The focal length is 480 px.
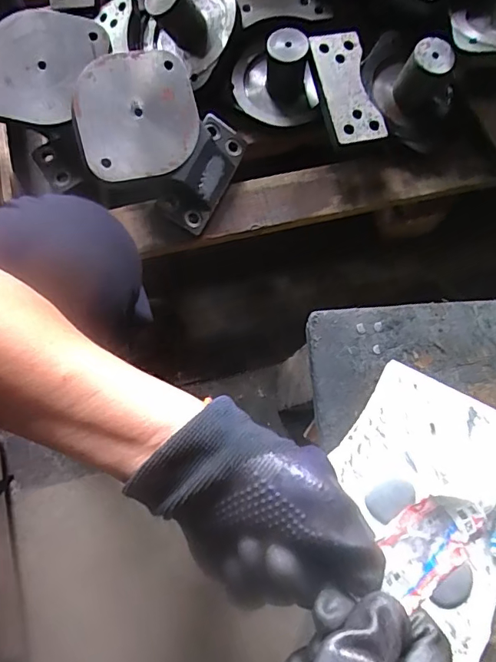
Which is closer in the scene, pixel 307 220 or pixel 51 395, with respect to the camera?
pixel 51 395

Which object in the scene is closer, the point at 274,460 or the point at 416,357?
the point at 274,460

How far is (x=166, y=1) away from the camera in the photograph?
50.1 centimetres

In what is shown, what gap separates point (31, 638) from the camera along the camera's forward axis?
1.966 ft

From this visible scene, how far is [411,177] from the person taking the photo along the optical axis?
0.59m

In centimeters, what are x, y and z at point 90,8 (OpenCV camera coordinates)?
(-18.7, -38.3, 56.8)

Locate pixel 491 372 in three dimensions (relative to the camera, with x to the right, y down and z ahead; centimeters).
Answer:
(18.7, 3.2, 36.8)

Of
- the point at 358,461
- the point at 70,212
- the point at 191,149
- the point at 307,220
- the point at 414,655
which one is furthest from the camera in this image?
the point at 307,220

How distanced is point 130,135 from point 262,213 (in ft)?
0.57

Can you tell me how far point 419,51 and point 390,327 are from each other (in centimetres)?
33.4

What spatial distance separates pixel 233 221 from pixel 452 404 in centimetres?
32.9

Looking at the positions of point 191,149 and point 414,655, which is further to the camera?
point 191,149

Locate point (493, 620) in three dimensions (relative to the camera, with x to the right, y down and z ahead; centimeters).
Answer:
(16.9, 20.0, 33.0)

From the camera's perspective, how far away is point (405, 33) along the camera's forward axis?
559 millimetres

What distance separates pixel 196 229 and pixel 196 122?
0.11 metres

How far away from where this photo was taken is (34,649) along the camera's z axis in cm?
59.6

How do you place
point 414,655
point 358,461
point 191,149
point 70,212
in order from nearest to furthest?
point 414,655, point 70,212, point 358,461, point 191,149

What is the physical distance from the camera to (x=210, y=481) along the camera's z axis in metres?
0.22

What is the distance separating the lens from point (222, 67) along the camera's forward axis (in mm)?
564

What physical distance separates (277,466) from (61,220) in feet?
0.65

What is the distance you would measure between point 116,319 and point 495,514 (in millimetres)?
290

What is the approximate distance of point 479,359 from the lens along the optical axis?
370 millimetres

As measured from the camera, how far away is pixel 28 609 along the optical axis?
0.61 meters
